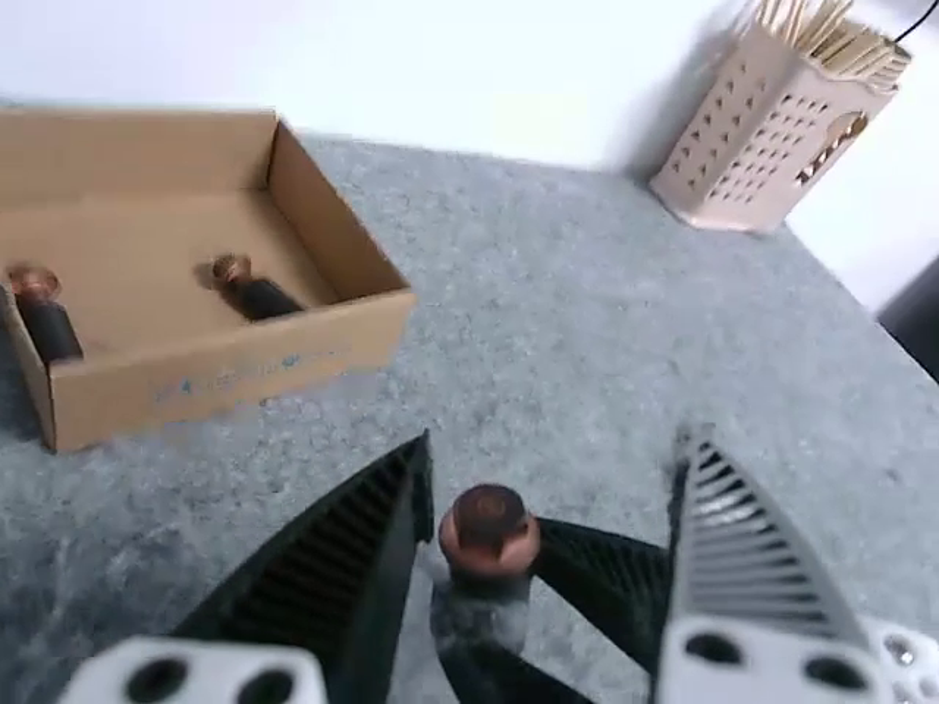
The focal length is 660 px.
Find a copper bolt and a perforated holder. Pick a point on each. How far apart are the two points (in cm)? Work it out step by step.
Copper bolt: pixel (490, 539), depth: about 12.4 cm
Perforated holder: pixel (778, 121), depth: about 50.8 cm
Gap in the image plane: about 31.3 cm
Depth gap = 50.8 - 12.4 = 38.4 cm
Distance = sqrt(gap in the image plane^2 + depth gap^2) = sqrt(31.3^2 + 38.4^2) = 49.5 cm
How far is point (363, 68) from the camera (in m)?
0.435
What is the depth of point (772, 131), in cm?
51.5
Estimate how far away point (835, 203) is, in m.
0.755
